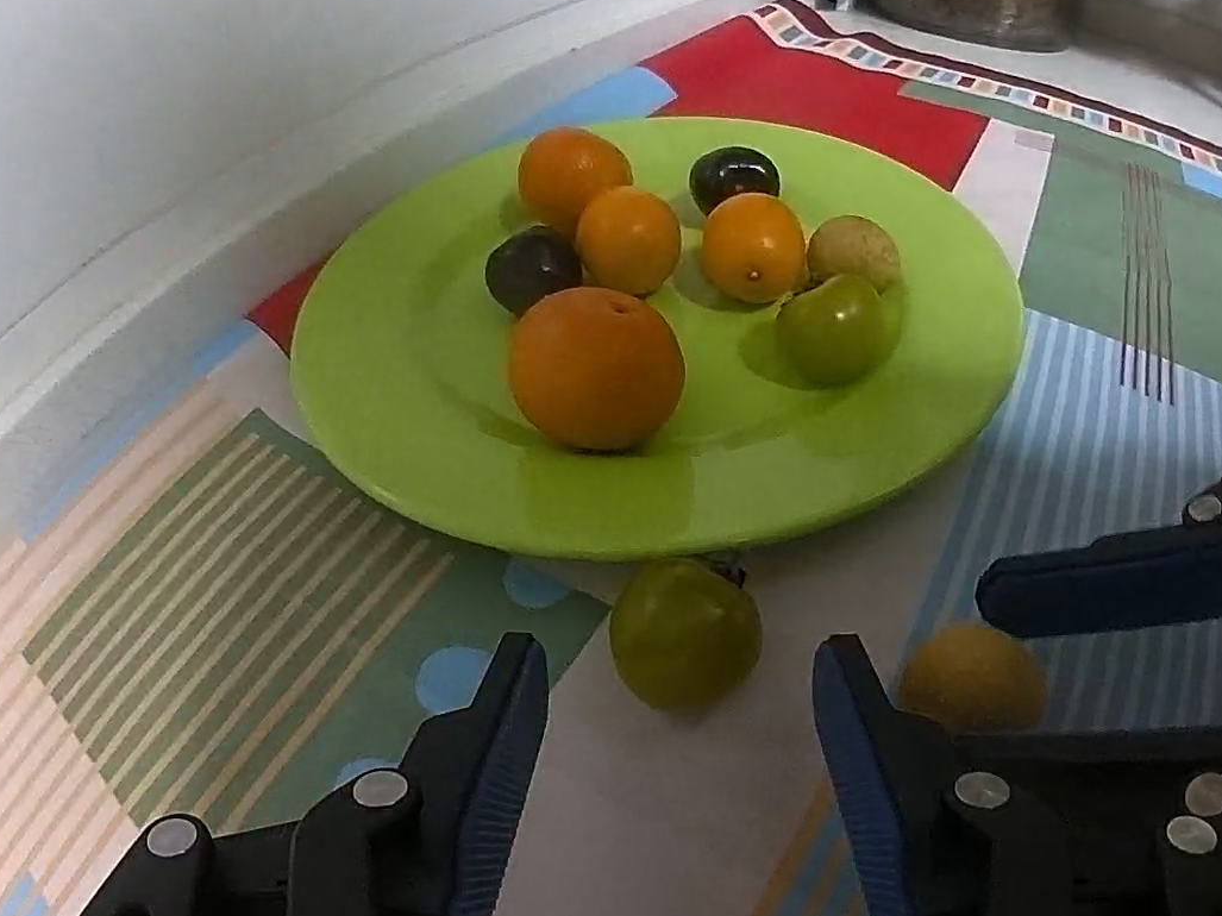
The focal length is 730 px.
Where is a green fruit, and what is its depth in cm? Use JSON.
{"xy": [684, 627], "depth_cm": 12.6}
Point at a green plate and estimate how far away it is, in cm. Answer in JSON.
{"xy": [400, 349], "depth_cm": 19.7}
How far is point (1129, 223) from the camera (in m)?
0.266
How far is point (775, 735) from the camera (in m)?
0.132
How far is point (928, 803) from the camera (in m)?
0.076
